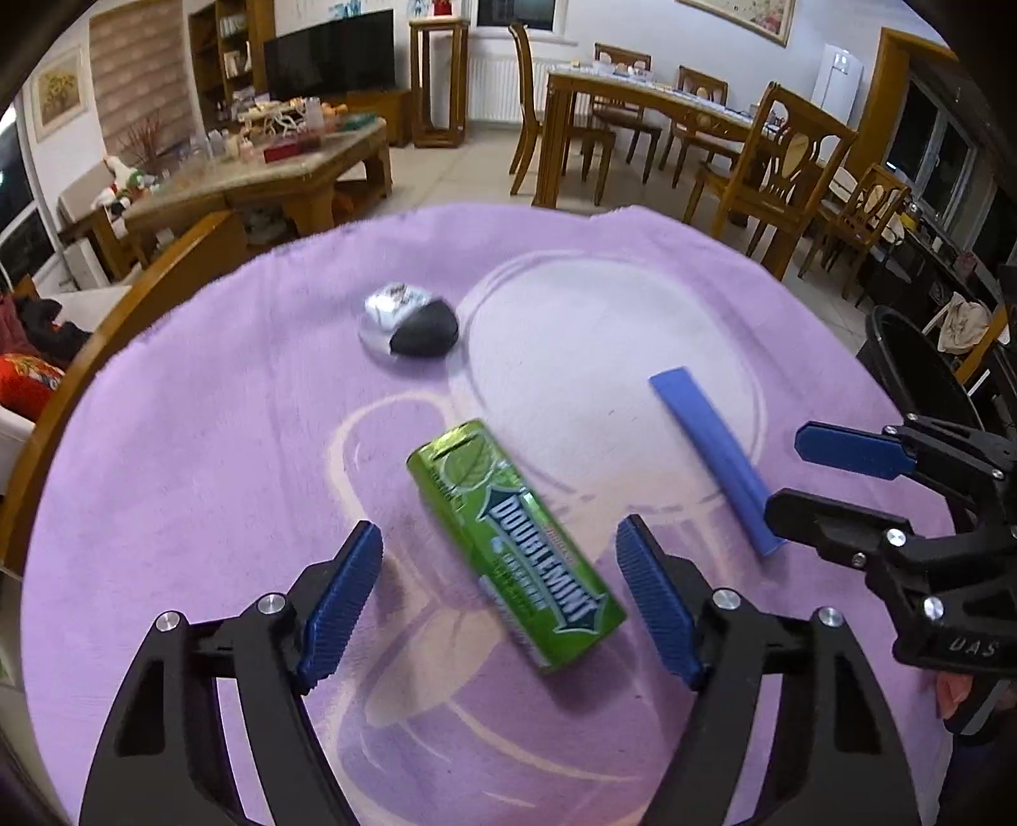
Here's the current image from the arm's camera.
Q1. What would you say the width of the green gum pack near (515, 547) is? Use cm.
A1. ~2.8 cm

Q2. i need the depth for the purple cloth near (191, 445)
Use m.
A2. ~0.134 m

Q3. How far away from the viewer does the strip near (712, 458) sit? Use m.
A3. ~0.145 m

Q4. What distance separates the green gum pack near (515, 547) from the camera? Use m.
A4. ~0.107 m

